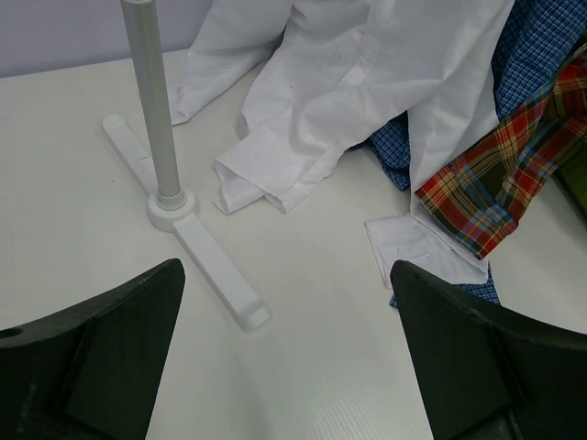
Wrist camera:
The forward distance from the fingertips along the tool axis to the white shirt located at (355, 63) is 0.41 metres.
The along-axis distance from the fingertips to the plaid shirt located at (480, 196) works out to 0.23 metres.
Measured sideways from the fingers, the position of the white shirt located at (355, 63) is 0.08 metres right.
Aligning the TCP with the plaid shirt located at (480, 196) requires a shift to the right.
